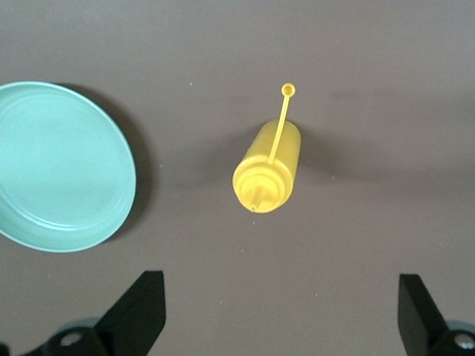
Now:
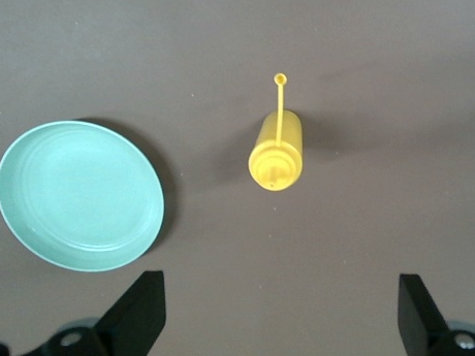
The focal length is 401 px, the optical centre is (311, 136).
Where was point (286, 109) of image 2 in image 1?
[288, 121]
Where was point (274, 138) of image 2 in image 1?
[267, 154]
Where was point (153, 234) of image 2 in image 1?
[117, 223]
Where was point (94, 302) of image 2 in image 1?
[38, 282]
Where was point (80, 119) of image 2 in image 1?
[63, 84]
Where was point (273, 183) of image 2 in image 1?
[255, 205]
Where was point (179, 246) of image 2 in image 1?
[142, 241]
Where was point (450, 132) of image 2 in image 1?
[458, 181]
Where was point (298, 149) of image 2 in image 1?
[292, 169]
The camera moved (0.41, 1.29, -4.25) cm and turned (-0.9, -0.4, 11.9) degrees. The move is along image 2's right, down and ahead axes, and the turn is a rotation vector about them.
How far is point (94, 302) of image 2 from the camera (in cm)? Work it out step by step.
Same point in image 1: (38, 282)
Lens distortion: small
Corrected for the turn = (38, 282) rotated by (0.9, 0.4, -11.9) degrees = (79, 326)
Parallax in y = 326 - 302 = 24 px
Pixels from centre = 326 - 136 = 190 px
Depth = (focal length * move down - pixels from centre * move ahead) / parallax = (401 * 1.29 - 190 * (-4.25)) / 24 = (517.29 - (-807.5)) / 24 = 1324.79 / 24 = 55.2 cm
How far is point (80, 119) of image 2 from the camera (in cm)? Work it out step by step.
Same point in image 1: (63, 84)
Lens distortion: small
Corrected for the turn = (63, 84) rotated by (0.9, 0.4, -11.9) degrees = (61, 130)
Parallax in x = 61 - 80 = -19 px
Pixels from centre = 61 - 311 = -250 px
Depth = (focal length * move right - pixels from centre * move ahead) / parallax = (401 * 0.41 - (-250) * (-4.25)) / (-19) = (164.41 - 1062.5) / (-19) = -898.09 / (-19) = 47.3 cm
